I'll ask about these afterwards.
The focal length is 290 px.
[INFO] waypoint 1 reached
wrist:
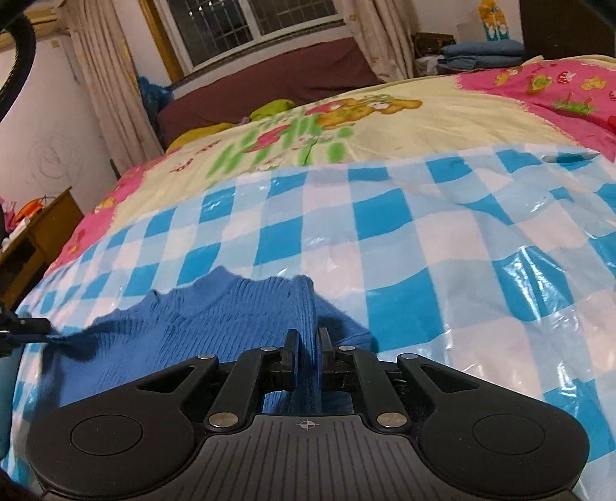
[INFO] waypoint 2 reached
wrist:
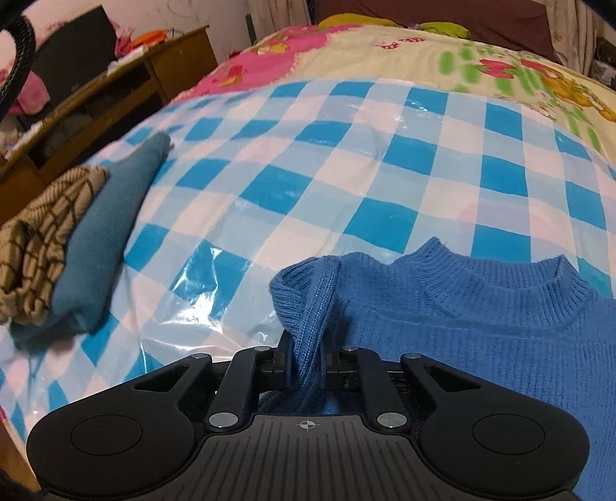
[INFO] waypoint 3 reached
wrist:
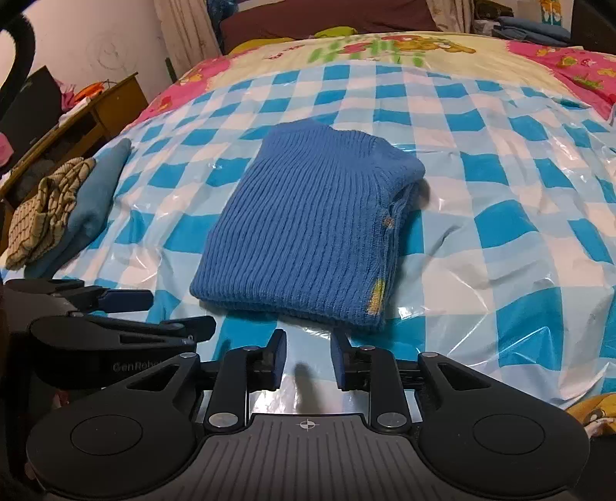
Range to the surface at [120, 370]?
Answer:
10.3cm
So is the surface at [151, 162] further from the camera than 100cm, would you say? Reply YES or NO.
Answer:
NO
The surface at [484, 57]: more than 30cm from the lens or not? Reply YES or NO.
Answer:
YES
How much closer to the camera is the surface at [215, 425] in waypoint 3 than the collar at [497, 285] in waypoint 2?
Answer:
11.8cm
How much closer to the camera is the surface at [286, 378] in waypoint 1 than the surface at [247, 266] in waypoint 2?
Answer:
14.3cm
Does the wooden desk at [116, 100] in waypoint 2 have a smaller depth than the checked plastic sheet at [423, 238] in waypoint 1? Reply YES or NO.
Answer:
NO
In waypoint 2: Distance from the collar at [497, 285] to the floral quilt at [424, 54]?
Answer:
63.5cm
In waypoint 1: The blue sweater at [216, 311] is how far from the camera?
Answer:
23.1cm
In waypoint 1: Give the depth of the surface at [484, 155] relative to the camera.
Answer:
32.8cm
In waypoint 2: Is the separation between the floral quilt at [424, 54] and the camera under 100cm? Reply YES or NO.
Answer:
YES
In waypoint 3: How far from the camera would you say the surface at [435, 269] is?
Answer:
21.1cm
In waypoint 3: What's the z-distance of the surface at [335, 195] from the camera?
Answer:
22.7cm
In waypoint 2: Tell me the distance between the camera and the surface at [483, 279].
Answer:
17.7cm
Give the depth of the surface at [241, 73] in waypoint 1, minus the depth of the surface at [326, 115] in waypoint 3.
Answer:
123.3cm
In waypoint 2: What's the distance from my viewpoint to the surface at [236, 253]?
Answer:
24.1cm
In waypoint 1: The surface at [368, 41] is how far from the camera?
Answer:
135.1cm
